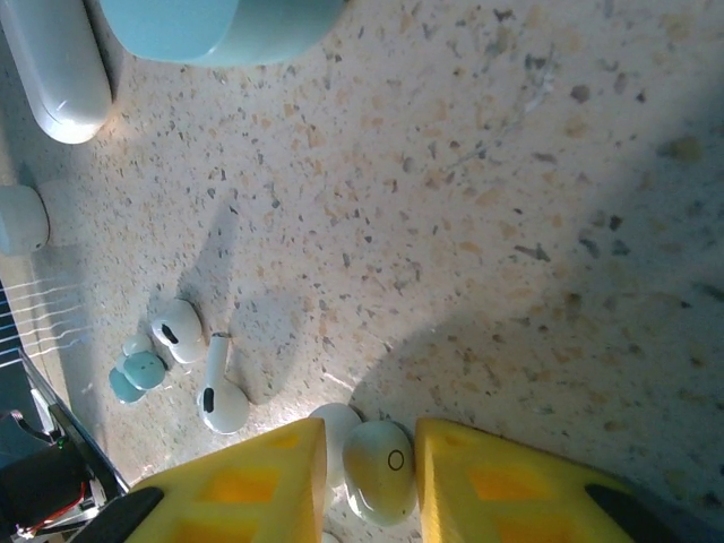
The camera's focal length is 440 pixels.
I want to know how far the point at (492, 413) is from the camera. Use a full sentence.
The camera is separated from the point at (492, 413) by 0.081 metres.
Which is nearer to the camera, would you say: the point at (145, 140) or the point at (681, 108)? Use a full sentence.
In the depth comparison of the point at (145, 140) and the point at (681, 108), the closer one is the point at (681, 108).
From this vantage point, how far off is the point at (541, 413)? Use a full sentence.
The distance between the lens and the point at (541, 413) is 0.074 metres.
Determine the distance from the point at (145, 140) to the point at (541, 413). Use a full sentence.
From the point at (145, 140) to the point at (541, 413) it is 0.150 metres.
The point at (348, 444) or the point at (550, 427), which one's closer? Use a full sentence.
For the point at (550, 427) versus the point at (348, 444), closer to the camera is the point at (550, 427).
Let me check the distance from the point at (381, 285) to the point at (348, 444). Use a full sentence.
In the real scene, the point at (381, 285) and the point at (348, 444) are separated by 0.036 metres, point to point.
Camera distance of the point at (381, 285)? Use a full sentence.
The point at (381, 285) has a depth from the camera of 0.092 metres.
